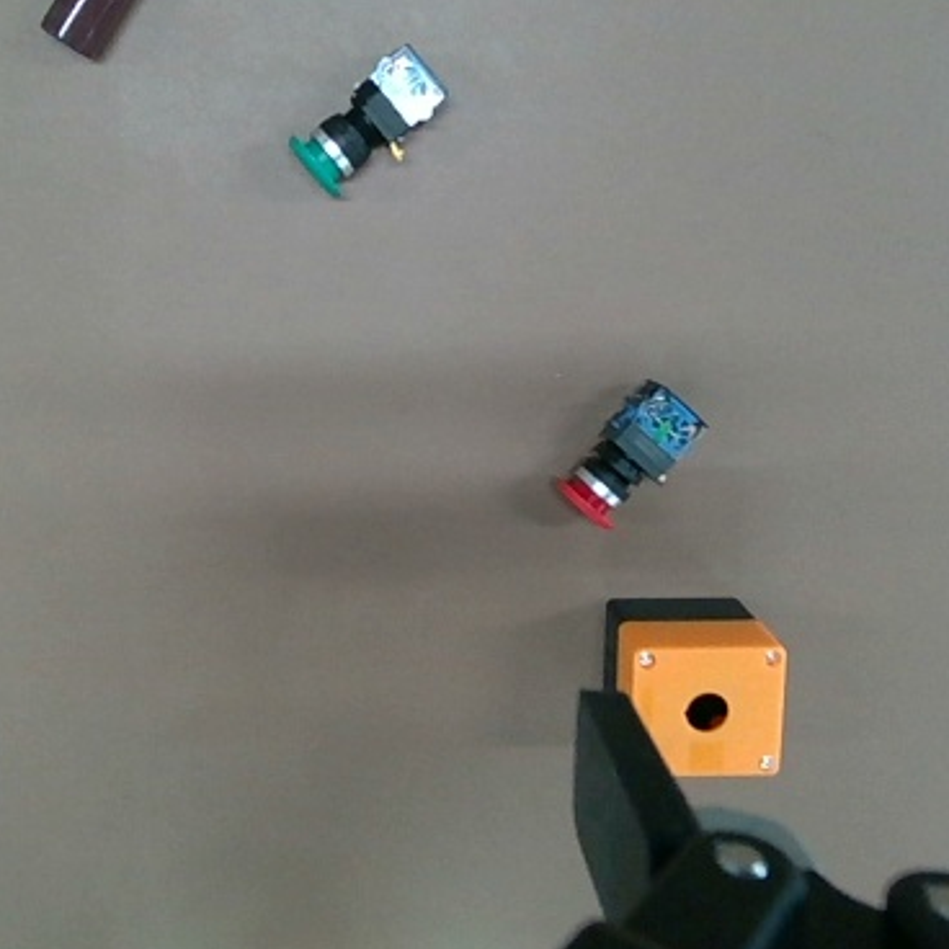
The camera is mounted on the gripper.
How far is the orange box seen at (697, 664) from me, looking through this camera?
Around 49.9 centimeters.
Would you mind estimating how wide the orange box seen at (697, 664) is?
Around 8.6 centimeters.
